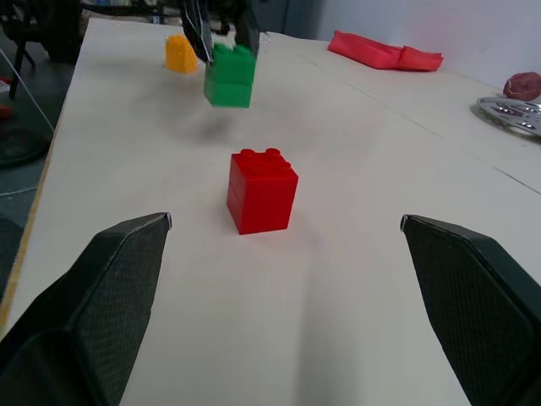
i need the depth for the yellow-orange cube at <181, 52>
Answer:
418 millimetres or so.
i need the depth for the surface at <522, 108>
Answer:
503 millimetres or so.
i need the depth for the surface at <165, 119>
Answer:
304 millimetres or so.
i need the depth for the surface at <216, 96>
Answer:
255 millimetres or so.
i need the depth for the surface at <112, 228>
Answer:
78 millimetres or so.
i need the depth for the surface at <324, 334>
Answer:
144 millimetres or so.
